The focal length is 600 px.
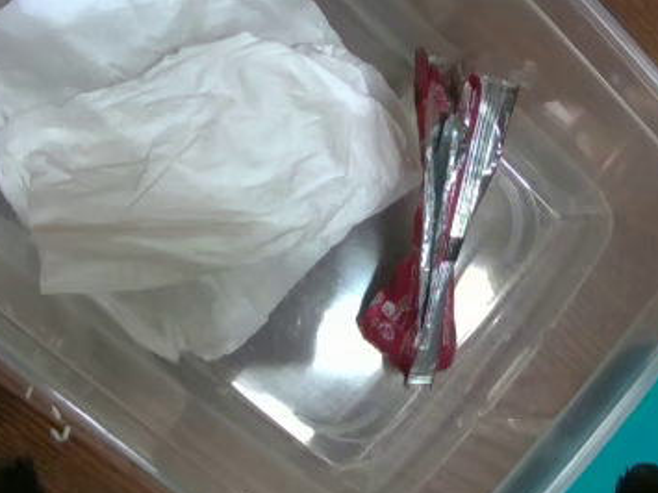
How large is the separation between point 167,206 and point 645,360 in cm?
17.0

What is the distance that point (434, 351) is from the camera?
0.796 ft

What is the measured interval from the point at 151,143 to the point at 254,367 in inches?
4.14

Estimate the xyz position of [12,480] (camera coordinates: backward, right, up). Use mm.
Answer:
(-85, -46, -34)

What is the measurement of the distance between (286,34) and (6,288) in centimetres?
14.4

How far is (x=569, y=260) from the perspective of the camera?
0.288 metres

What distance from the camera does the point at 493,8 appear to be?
0.694ft

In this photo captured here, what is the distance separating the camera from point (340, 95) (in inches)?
9.31

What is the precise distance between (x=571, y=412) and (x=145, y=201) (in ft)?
0.544

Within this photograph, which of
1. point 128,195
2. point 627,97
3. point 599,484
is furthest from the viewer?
point 599,484

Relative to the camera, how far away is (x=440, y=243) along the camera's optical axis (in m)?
0.219

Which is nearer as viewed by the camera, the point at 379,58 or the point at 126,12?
the point at 126,12

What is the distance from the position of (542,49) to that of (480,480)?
0.198 metres

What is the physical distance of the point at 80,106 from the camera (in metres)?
0.227

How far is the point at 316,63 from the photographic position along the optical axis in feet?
0.771

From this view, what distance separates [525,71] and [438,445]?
0.170 meters

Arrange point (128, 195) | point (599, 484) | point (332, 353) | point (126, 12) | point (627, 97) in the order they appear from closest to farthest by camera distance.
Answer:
point (627, 97) < point (128, 195) < point (126, 12) < point (332, 353) < point (599, 484)

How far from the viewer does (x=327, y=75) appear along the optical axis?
23.6 cm

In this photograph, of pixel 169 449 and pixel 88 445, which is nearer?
pixel 169 449

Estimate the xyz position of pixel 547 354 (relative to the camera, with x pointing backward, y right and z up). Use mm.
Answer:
(-290, 107, -53)

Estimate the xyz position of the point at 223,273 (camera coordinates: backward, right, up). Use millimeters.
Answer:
(-234, -41, -11)

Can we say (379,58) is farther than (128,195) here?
Yes

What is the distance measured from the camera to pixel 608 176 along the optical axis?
0.244m
